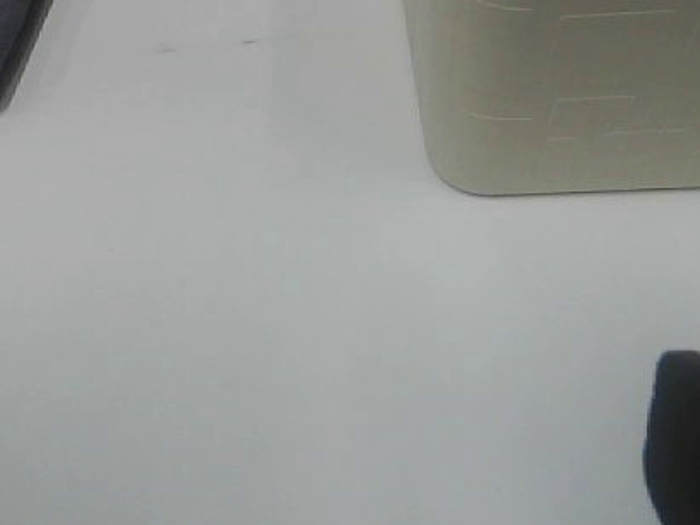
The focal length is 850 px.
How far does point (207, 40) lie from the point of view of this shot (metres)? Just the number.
0.543
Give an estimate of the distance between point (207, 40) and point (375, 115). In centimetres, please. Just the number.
12.9
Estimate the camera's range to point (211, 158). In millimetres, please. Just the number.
480
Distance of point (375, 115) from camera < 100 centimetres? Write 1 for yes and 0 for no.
1
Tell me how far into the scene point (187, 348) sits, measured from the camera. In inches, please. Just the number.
16.0
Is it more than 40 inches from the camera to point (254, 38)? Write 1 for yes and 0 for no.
0
